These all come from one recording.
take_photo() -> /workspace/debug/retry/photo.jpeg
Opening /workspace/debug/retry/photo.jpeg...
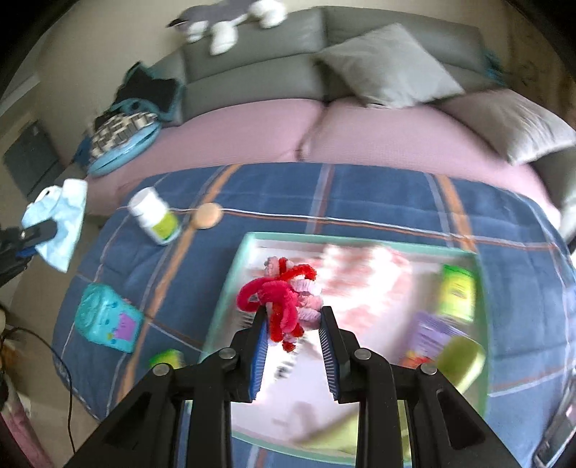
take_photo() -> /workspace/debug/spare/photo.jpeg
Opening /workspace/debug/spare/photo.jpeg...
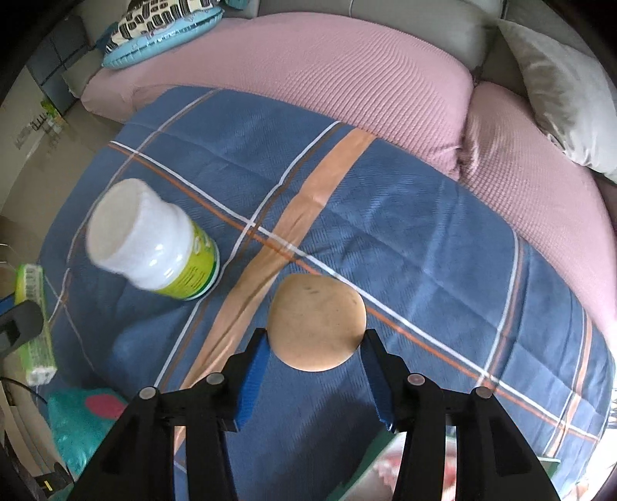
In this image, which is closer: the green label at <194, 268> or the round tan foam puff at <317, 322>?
The round tan foam puff
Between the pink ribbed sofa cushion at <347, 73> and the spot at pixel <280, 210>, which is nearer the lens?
The spot at pixel <280, 210>
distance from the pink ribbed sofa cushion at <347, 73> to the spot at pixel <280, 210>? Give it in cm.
Approximately 26.8cm
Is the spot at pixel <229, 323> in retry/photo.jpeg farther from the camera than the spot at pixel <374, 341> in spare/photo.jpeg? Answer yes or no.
Yes
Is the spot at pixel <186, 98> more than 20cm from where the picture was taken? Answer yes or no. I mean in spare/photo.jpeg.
Yes
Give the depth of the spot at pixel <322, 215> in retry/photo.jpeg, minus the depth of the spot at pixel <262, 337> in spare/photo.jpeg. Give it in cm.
20.8cm
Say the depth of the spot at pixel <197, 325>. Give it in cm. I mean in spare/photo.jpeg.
Approximately 16.7cm
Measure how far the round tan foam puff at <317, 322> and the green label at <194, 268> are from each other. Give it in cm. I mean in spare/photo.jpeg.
Approximately 8.6cm
